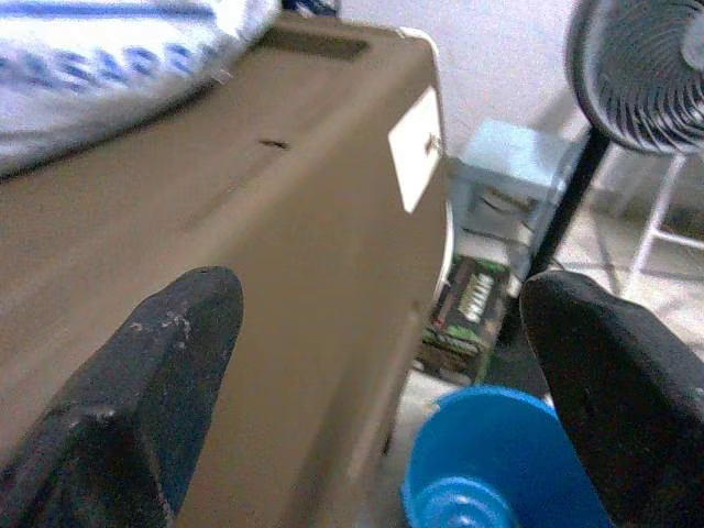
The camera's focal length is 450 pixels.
Is the spot at 536,193 or the spot at 419,300 the nearer one?
1. the spot at 536,193
2. the spot at 419,300
2. the spot at 419,300
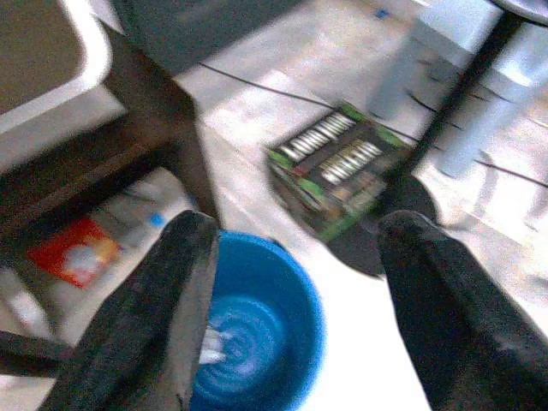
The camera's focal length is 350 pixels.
Is the spot at 361,319 or the spot at 198,333 the nearer one?
1. the spot at 361,319
2. the spot at 198,333
2. the spot at 198,333
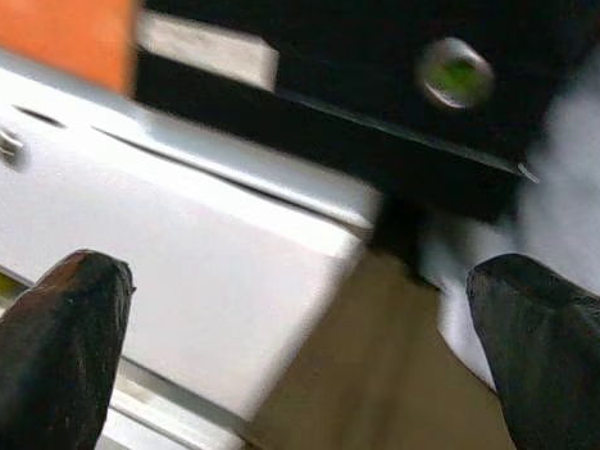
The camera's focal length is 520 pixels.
Is the spot at 519,348 or the spot at 555,209 the nearer one?
1. the spot at 555,209
2. the spot at 519,348
2. the spot at 519,348
